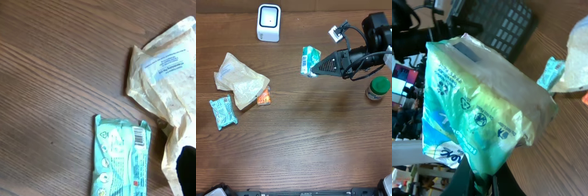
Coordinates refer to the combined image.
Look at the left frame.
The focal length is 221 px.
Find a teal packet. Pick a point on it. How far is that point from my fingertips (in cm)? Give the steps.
Where the fingertips would meet: pixel (68, 155), depth ~ 9.5 cm
Teal packet: pixel (120, 159), depth ~ 28.8 cm
Ahead = object depth - fingertip depth = 28.8 - 9.5 = 19.3 cm
Right of the fingertips ~ 6.7 cm
Down from the fingertips ~ 7.3 cm
Distance = sqrt(ahead**2 + right**2 + down**2) = sqrt(19.3**2 + 6.7**2 + 7.3**2) = 21.7 cm
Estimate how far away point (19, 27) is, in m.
0.331
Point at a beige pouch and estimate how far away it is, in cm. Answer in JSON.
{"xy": [192, 91], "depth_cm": 28.9}
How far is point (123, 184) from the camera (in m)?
0.280
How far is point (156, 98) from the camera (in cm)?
29.2
